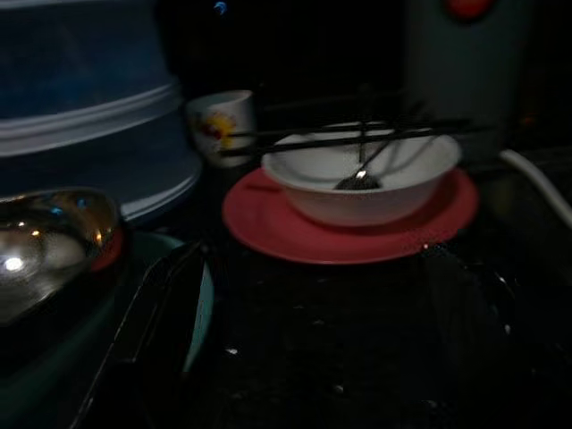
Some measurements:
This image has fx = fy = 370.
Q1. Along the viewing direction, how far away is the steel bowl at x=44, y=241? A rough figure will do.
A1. 23 centimeters.

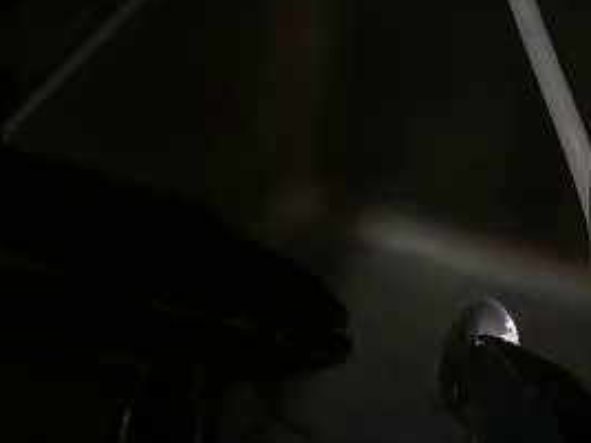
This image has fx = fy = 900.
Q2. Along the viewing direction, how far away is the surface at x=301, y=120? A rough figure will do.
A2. 43 centimeters.

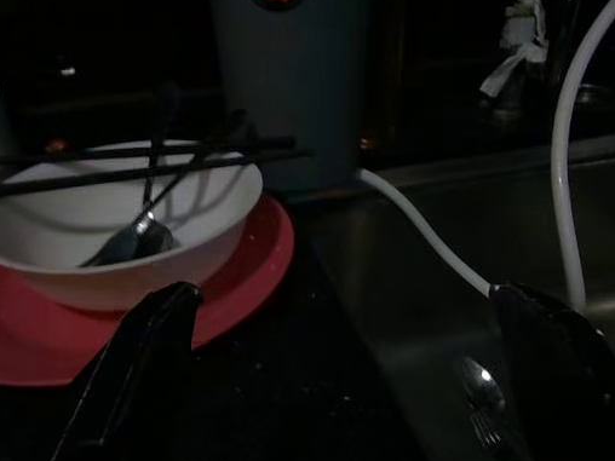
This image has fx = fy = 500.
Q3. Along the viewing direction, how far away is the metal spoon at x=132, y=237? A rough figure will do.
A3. 30 centimeters.

